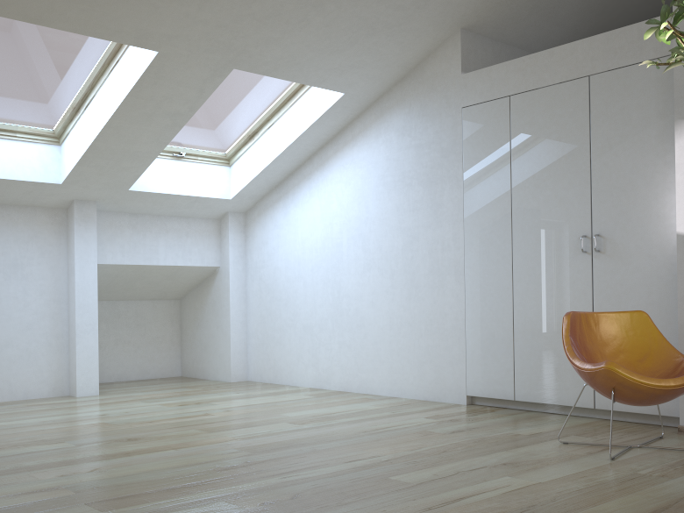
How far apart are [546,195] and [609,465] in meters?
2.22

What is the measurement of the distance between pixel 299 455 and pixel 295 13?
9.73ft

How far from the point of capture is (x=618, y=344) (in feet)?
14.1

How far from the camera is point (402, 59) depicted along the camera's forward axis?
6148 mm

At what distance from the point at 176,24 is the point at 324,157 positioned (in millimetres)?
2264

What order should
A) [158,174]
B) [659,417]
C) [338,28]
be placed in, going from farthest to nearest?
[158,174], [338,28], [659,417]

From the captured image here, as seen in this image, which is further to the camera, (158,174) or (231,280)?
(231,280)

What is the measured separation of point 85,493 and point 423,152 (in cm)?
386

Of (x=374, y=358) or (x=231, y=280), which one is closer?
(x=374, y=358)

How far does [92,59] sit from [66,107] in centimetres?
64

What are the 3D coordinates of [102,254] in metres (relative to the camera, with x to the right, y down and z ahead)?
(-2.19, -0.01, 7.21)

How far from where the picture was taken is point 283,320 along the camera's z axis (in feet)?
24.7

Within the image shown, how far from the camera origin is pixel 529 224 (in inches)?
213

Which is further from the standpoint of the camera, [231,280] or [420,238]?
[231,280]

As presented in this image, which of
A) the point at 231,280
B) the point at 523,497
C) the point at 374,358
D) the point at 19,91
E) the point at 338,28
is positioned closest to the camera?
the point at 523,497

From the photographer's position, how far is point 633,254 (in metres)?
4.80

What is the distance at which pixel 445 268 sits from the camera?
19.7 ft

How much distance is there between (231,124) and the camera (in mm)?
7149

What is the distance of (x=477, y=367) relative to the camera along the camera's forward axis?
18.8ft

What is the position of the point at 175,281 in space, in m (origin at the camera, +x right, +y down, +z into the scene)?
(-1.71, 0.27, 8.09)

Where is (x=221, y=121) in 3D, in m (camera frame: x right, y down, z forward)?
(-1.07, -1.20, 7.07)

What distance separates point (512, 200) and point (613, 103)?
0.96 meters

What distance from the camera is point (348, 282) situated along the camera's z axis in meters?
6.83
